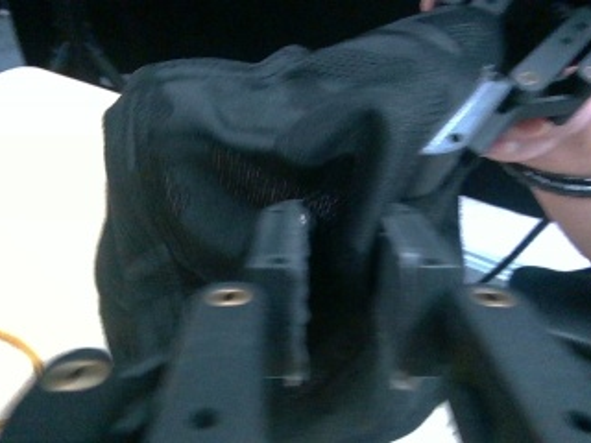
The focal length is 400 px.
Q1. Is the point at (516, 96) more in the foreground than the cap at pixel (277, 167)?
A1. nope

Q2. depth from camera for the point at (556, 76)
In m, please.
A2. about 0.172 m

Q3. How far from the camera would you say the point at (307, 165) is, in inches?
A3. about 4.6 in

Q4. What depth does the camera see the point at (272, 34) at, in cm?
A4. about 114.0 cm

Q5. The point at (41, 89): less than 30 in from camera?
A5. yep

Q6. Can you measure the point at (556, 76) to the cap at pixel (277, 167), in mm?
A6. about 138 mm

